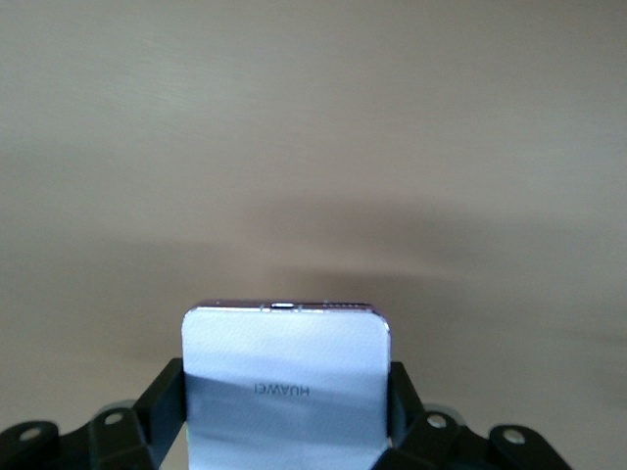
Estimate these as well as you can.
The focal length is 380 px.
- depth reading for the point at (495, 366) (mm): 277
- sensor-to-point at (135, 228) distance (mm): 263
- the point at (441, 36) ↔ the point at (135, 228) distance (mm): 239
